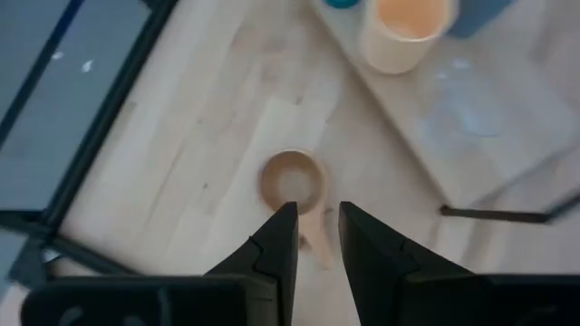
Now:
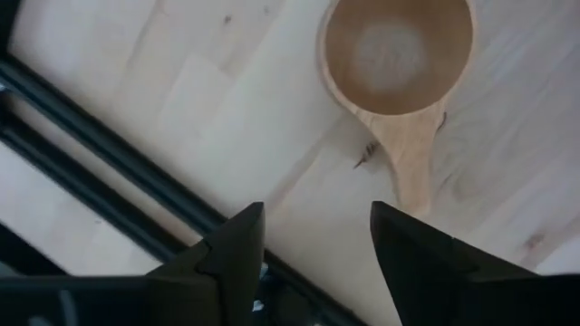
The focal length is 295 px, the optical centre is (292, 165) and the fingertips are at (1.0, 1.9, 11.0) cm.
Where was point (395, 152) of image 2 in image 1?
[308, 234]
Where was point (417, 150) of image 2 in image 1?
[317, 230]
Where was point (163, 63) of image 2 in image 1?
[168, 217]
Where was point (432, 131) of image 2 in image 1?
[321, 219]
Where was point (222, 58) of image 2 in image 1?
[205, 207]
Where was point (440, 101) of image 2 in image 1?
[319, 204]
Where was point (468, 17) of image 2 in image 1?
[317, 168]
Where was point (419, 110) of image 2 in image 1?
[312, 210]
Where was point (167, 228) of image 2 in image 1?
out of view
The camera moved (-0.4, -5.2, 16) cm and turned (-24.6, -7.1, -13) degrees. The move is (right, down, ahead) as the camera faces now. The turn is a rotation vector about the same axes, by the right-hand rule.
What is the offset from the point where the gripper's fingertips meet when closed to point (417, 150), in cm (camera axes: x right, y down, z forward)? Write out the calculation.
Match in image 1: (317, 230)
Lens distortion: small
With the camera's turn undone = (317, 230) rotated by (24.6, 7.1, 13) degrees = (353, 111)
Shift in x = 353 − 417 = -64 px
Pixels from centre = 353 − 292 = 61 px
Depth = (focal length × move right − pixels from centre × move ahead) / shift = (295 × (-0.4) − 61 × 16) / (-64) = (-118 − 976) / (-64) = -1094 / (-64) = 17.1 cm
Right of the camera = (x − centre x) × depth / focal length = (417 − 292) × 17.1 / 295 = 7.2 cm
Down from the camera = (y − centre y) × depth / focal length = (150 − 165) × 17.1 / 295 = -0.9 cm
Offset = (right, down, depth) − fingertips = (7.2, -0.9, 17.1) − (1.0, 1.9, 11.0) = (6.2, -2.8, 6.1) cm
Is that point where the fingertips would close? no
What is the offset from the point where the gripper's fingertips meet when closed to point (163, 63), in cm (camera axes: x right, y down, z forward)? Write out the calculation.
Match in image 1: (168, 217)
Lens distortion: small
With the camera's turn undone = (168, 217) rotated by (24.6, 7.1, 13) degrees = (212, 64)
Shift in x = 212 − 163 = 49 px
Pixels from centre = 212 − 292 = -80 px
Depth = (focal length × move right − pixels from centre × move ahead) / shift = (295 × (-0.4) − (-80) × 16) / 49 = (-118 − (-1280)) / 49 = 1162 / 49 = 23.7 cm
Right of the camera ≈ -10.5 cm
Down from the camera ≈ -8.3 cm
Offset = (right, down, depth) − fingertips = (-10.5, -8.3, 23.7) − (1.0, 1.9, 11.0) = (-11.5, -10.2, 12.7) cm
Is that point where the fingertips would close? no
